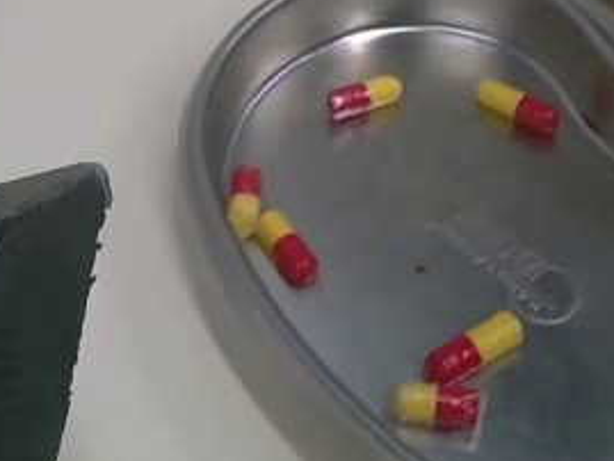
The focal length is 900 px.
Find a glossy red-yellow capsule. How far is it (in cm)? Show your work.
Pixel: (295, 259)
Edge pixels: (262, 214), (309, 281)
Size in pixels = sqrt((309 - 262)^2 + (281 - 214)^2) = 82 px
True size: about 1.9 cm
Distance from the camera = focal length * true size / size in pixels = 900 * 1.9 / 82 = 20.9 cm
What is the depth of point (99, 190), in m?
0.10
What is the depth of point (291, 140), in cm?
23.1
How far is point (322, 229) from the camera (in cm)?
21.3
